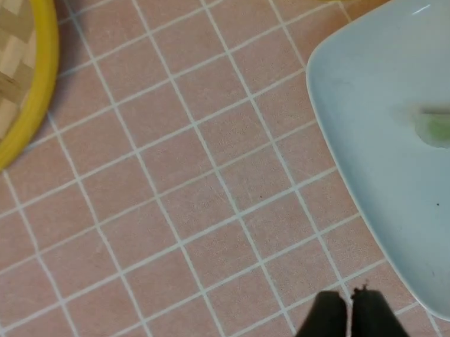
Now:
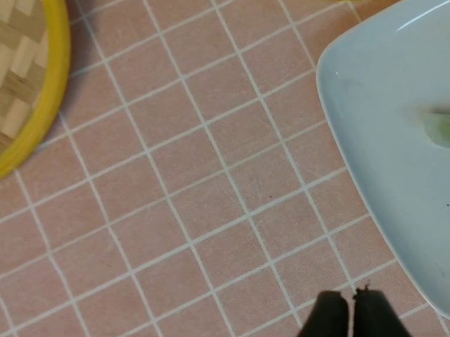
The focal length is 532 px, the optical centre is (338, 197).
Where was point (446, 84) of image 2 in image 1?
[436, 84]
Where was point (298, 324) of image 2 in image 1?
[288, 324]
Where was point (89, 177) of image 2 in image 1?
[78, 178]
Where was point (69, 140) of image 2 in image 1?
[57, 141]
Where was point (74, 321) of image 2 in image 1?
[63, 322]
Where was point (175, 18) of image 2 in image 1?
[164, 17]
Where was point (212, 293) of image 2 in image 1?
[202, 294]
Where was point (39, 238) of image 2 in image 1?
[27, 239]
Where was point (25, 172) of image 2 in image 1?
[13, 173]
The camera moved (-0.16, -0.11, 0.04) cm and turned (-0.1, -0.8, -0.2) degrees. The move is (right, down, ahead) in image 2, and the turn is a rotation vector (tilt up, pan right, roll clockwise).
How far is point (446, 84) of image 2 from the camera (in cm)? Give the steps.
In image 1: (436, 84)
Lens distortion: small
With the camera's turn undone = (436, 84) rotated by (0.1, 0.8, 0.2) degrees = (444, 83)
Shift in x = 444 - 446 = -2 px, too small to triangulate
Depth by eye ≈ 40.7 cm
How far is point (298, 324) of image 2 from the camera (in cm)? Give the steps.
In image 1: (288, 324)
Lens distortion: small
With the camera's turn undone = (288, 324) rotated by (0.1, 0.8, 0.2) degrees = (295, 323)
Shift in x = 295 - 298 = -3 px, too small to triangulate
Depth by eye ≈ 39.5 cm
